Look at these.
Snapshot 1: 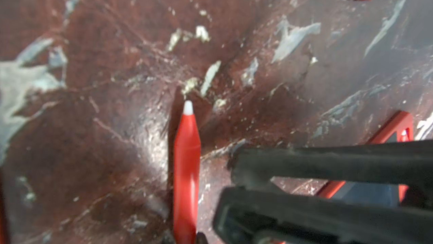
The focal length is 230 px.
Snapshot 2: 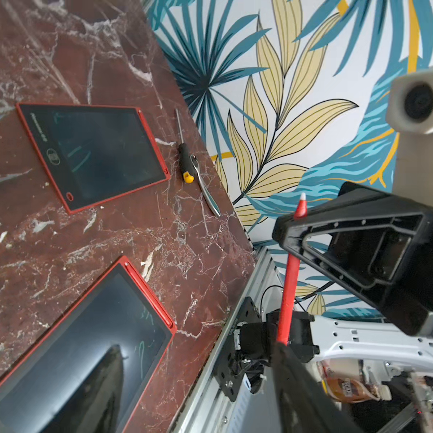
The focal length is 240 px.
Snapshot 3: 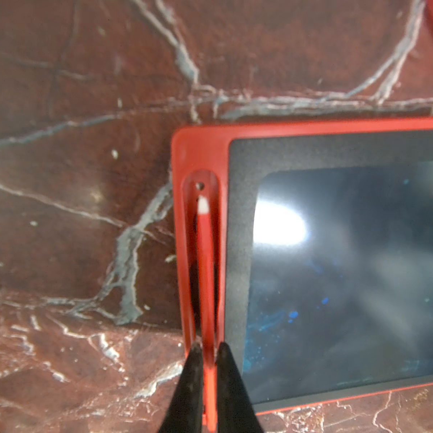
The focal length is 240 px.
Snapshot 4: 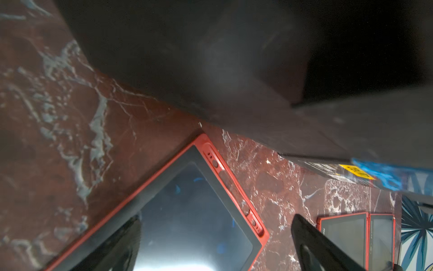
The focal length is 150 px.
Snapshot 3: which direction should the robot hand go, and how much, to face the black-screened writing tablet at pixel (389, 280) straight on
right by 7.3 cm, then up by 2.2 cm

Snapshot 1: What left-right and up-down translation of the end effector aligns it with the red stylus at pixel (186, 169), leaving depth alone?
right by 0.1 cm, then up by 3.4 cm

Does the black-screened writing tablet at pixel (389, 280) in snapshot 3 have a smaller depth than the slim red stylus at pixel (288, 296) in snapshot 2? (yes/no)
yes

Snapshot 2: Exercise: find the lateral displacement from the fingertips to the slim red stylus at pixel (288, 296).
right by 6.5 cm

